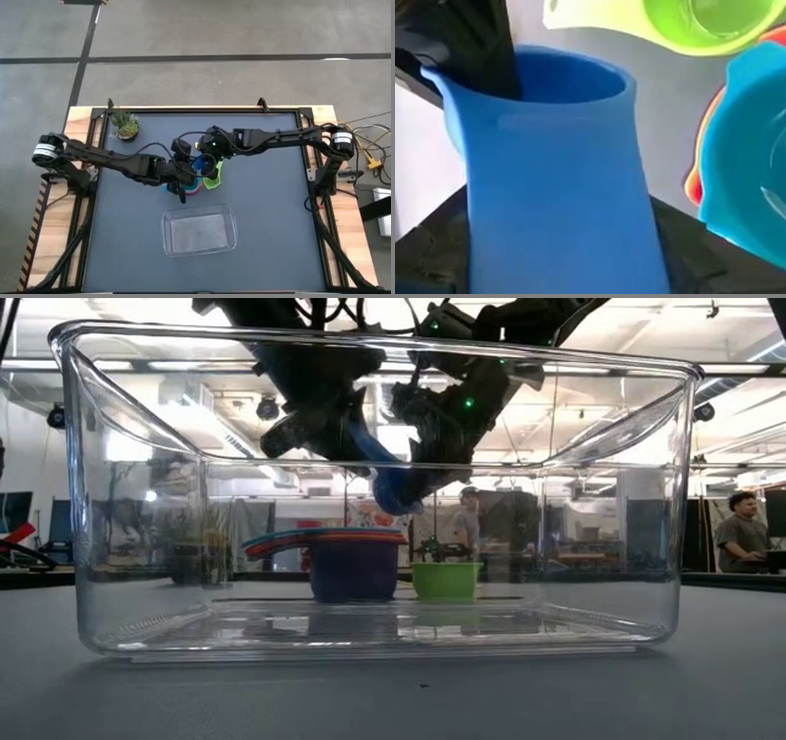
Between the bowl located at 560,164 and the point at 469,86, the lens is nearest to the bowl located at 560,164.
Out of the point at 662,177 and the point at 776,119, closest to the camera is the point at 776,119.
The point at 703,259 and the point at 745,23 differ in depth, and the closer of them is the point at 703,259.
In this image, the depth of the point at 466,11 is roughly 0.116 m.
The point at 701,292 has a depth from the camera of 0.063 m.
